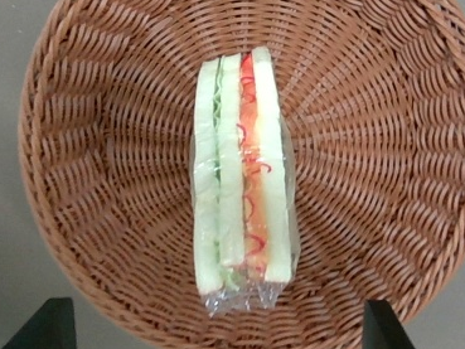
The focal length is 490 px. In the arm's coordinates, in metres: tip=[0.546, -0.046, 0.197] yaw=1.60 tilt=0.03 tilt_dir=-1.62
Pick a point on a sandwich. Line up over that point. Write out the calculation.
Sandwich: at (243, 180)
Where the gripper would land: (238, 231)
Gap right in the image ≈ 0.003 m
Gap up in the image ≈ 0.021 m
Image right, in the arm's axes = (cos(yaw), sin(yaw)) = (cos(1.60), sin(1.60)) = (-0.029, 1.000)
Image up, in the arm's axes = (-sin(yaw), cos(yaw)) = (-1.000, -0.029)
Move = gap right × image right + gap up × image up = 0.003 × (-0.029, 1.000) + 0.021 × (-1.000, -0.029) = (-0.021, 0.002) m
Target = tip + move = (0.546, -0.046) + (-0.021, 0.002) = (0.525, -0.044) m
Length of the move = √((-0.021)² + 0.002²) = 0.021 m
Lined up already (within 0.02 m)? 0.021 ≥ 0.02, so no
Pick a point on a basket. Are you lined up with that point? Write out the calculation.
Basket: at (407, 81)
Where the gripper would land: (238, 231)
Gap right in the image ≈ 0.109 m
Gap up in the image ≈ 0.069 m
Image right, in the arm's axes = (cos(yaw), sin(yaw)) = (cos(1.60), sin(1.60)) = (-0.029, 1.000)
Image up, in the arm's axes = (-sin(yaw), cos(yaw)) = (-1.000, -0.029)
Move = gap right × image right + gap up × image up = 0.109 × (-0.029, 1.000) + 0.069 × (-1.000, -0.029) = (-0.072, 0.107) m
Target = tip + move = (0.546, -0.046) + (-0.072, 0.107) = (0.474, 0.061) m
Length of the move = √((-0.072)² + 0.107²) = 0.129 m
Lined up (within 0.02 m)? 0.129 ≥ 0.02, so no
